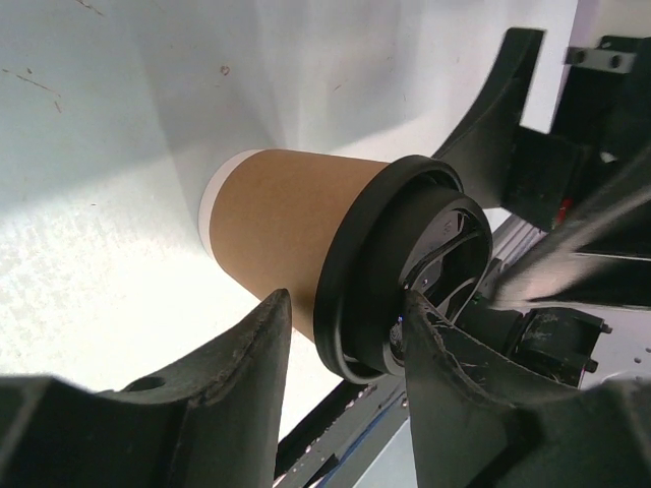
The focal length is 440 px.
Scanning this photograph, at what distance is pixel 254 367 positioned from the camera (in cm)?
8.8

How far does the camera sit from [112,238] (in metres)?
0.169

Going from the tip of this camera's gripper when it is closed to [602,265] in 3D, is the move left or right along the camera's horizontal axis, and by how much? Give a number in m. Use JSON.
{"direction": "right", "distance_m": 0.103}

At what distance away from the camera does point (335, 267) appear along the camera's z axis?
12.9 centimetres

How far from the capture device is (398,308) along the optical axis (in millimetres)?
132

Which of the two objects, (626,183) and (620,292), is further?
(620,292)

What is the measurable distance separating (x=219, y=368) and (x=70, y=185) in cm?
10.6

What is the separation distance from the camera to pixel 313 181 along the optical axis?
153 mm

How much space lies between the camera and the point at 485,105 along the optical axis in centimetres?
22.8

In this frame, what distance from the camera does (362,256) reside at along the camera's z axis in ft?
0.430

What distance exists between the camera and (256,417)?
8.9cm

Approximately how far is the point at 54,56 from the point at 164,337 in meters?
0.120

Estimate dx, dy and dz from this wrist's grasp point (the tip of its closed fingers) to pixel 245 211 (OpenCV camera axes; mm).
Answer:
(-36, -30, 17)

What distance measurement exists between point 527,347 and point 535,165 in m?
0.271

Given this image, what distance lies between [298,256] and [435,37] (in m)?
0.225

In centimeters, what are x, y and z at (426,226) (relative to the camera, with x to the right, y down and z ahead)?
(3.1, -0.5, 13.0)

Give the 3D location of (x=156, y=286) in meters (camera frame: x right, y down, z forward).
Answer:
(-0.072, 0.018, 0.191)

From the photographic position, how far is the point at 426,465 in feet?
0.286

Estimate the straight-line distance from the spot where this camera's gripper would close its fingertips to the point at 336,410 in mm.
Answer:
247

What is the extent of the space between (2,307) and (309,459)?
26.9cm

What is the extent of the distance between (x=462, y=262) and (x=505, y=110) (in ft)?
0.367

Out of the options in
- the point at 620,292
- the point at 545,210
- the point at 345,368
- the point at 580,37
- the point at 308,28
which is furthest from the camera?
the point at 580,37

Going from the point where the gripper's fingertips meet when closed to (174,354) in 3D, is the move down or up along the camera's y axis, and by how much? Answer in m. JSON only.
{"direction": "down", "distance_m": 0.034}

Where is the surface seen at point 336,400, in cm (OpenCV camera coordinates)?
(0.9, 13.1, 36.5)

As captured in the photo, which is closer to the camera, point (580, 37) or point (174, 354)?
point (174, 354)

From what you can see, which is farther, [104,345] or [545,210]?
[545,210]

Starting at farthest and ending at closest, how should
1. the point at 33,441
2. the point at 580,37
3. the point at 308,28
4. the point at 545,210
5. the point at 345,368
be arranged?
the point at 580,37 → the point at 545,210 → the point at 308,28 → the point at 345,368 → the point at 33,441
